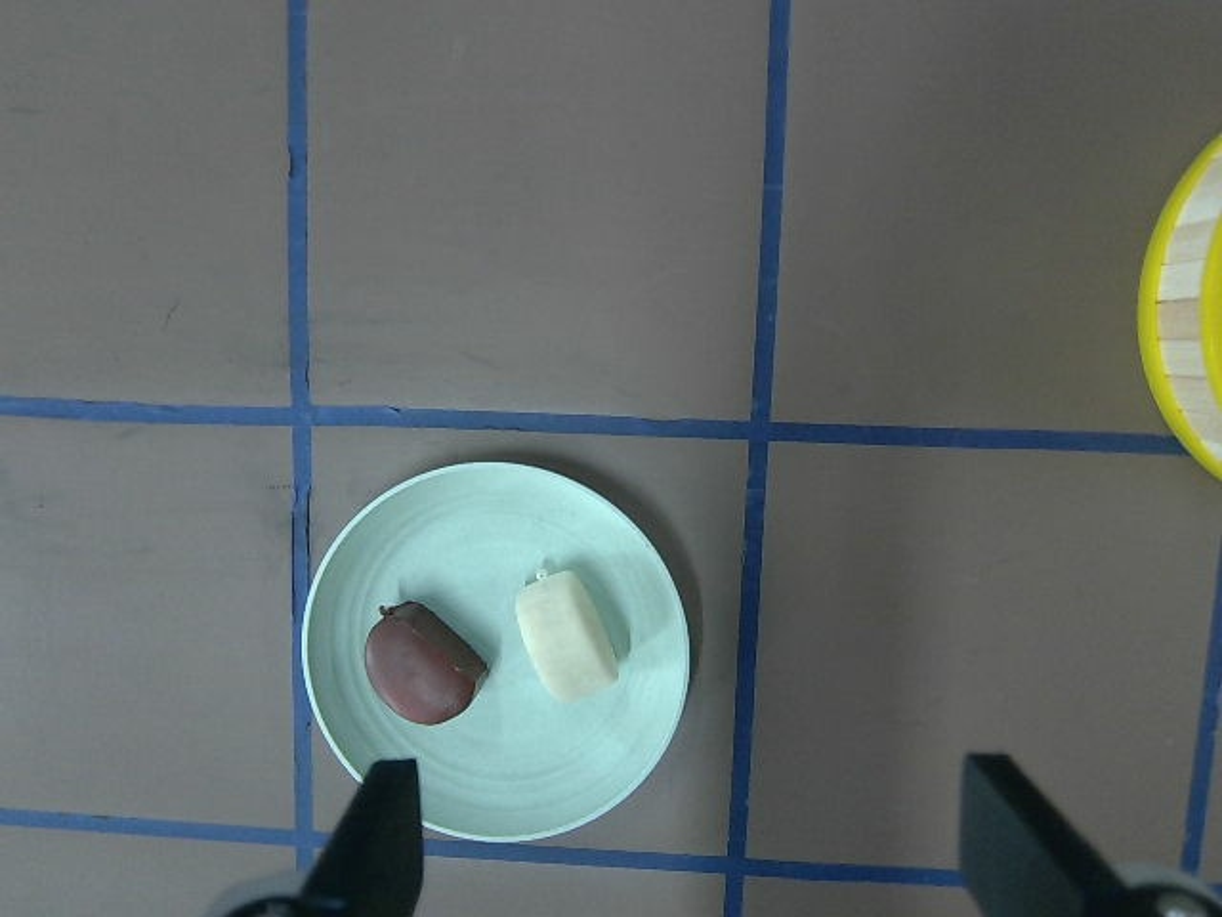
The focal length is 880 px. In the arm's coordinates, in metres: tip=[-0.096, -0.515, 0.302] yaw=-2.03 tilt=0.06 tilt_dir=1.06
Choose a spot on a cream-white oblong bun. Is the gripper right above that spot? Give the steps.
Cream-white oblong bun: at (562, 629)
Where the gripper would land: (677, 510)
Gap right in the image ≈ -0.057 m
Gap up in the image ≈ -0.053 m
Image right, in the arm's axes = (cos(yaw), sin(yaw)) = (cos(-2.03), sin(-2.03)) = (-0.443, -0.896)
Image up, in the arm's axes = (-sin(yaw), cos(yaw)) = (0.896, -0.443)
Move = gap right × image right + gap up × image up = -0.057 × (-0.443, -0.896) + (-0.053) × (0.896, -0.443) = (-0.022, 0.075) m
New position = tip + move = (-0.096, -0.515) + (-0.022, 0.075) = (-0.118, -0.440) m
Length of the move = √((-0.022)² + 0.075²) = 0.078 m
Lined up (within 0.02 m)? 0.078 ≥ 0.02, so no
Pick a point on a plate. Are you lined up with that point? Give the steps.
Plate: at (527, 765)
Where the gripper would land: (677, 510)
Gap right in the image ≈ -0.082 m
Gap up in the image ≈ -0.140 m
Image right, in the arm's axes = (cos(yaw), sin(yaw)) = (cos(-2.03), sin(-2.03)) = (-0.443, -0.896)
Image up, in the arm's axes = (-sin(yaw), cos(yaw)) = (0.896, -0.443)
Move = gap right × image right + gap up × image up = -0.082 × (-0.443, -0.896) + (-0.140) × (0.896, -0.443) = (-0.089, 0.135) m
New position = tip + move = (-0.096, -0.515) + (-0.089, 0.135) = (-0.185, -0.380) m
Length of the move = √((-0.089)² + 0.135²) = 0.162 m
Lined up (within 0.02 m)? 0.162 ≥ 0.02, so no
